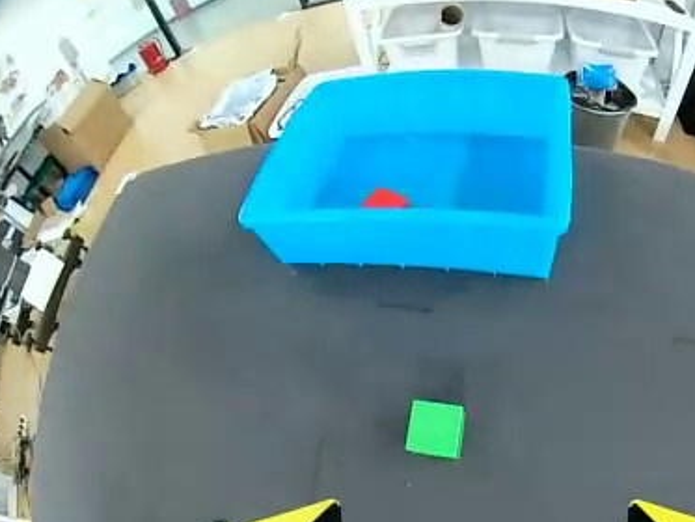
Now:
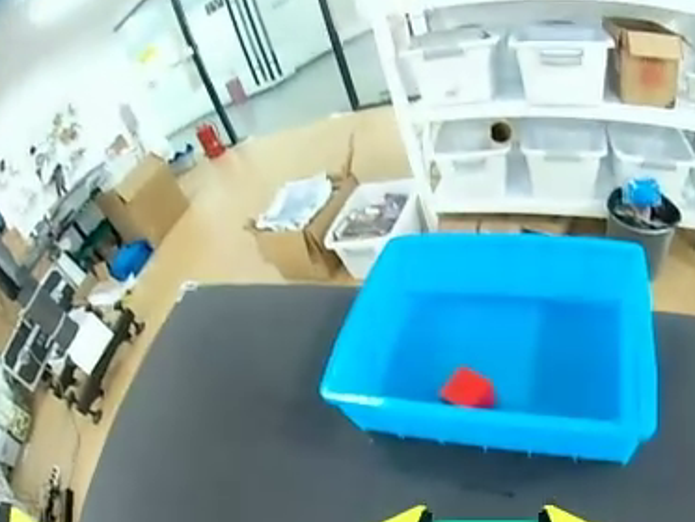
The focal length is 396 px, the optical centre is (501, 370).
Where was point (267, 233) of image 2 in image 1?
[211, 131]
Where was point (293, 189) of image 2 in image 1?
[238, 86]
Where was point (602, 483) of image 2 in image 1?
[522, 294]
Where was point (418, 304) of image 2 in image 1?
[346, 146]
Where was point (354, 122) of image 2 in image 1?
[303, 19]
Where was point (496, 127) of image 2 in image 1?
[447, 11]
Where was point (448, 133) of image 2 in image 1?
[398, 19]
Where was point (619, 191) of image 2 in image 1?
[574, 74]
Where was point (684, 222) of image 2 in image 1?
[641, 109]
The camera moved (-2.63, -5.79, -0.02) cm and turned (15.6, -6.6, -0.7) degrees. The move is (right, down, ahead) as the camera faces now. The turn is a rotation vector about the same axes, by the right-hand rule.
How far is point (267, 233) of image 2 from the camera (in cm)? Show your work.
Same point in image 1: (211, 131)
Lens distortion: too large to triangulate
Depth by eye ≈ 131.8 cm
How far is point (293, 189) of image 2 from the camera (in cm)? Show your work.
Same point in image 1: (238, 86)
Lens distortion: too large to triangulate
Depth by eye ≈ 146.4 cm
